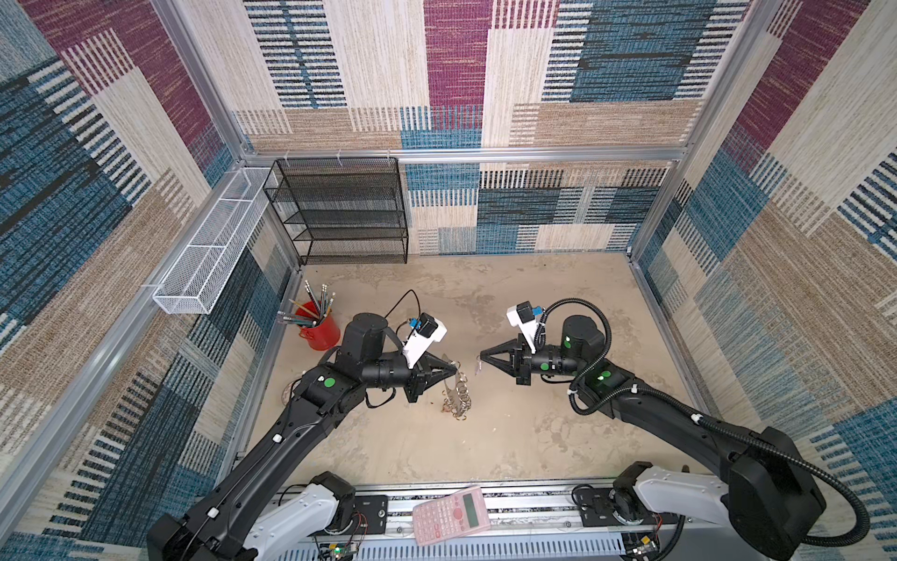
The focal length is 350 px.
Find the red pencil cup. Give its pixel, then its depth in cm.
(320, 333), 93.8 cm
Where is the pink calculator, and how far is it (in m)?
(463, 513), 0.739 m
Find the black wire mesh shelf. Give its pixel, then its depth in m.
(352, 210), 1.115 m
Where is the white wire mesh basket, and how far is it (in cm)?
(190, 284), 71.3 cm
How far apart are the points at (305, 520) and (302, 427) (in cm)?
20.3
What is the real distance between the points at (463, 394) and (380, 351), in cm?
19.7
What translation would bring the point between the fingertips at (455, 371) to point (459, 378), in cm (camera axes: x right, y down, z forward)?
0.7, 1.1, -1.0
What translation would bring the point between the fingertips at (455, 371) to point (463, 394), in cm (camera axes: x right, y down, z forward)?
1.6, 4.3, -0.2
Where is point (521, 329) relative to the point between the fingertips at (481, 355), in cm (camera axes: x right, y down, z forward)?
7.0, -5.8, -5.6
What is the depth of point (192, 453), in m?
0.775
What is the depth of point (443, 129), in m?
0.919
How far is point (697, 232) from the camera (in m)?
0.956
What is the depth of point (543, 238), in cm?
123.4
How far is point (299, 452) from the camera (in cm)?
46.8
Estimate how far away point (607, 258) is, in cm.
124.3
